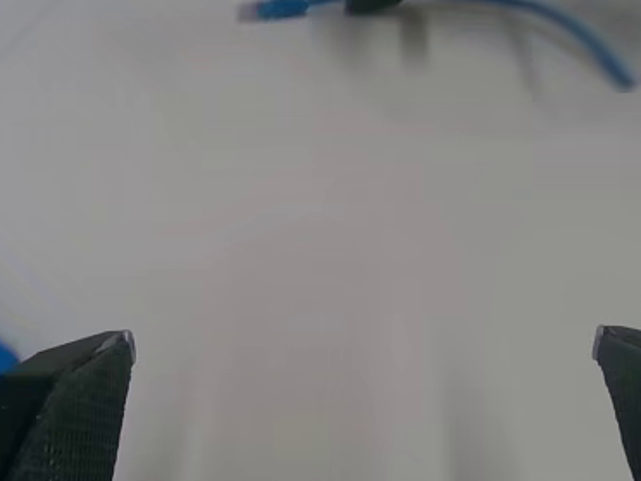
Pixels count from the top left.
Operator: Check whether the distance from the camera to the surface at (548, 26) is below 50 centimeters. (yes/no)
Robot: yes
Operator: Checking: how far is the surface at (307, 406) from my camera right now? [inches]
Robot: 7.7 inches
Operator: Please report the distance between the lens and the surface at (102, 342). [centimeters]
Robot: 9.4 centimeters
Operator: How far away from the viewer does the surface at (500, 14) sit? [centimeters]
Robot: 38.0 centimeters
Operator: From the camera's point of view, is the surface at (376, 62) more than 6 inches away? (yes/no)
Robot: yes
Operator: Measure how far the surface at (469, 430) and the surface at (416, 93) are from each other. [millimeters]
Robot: 186 millimeters
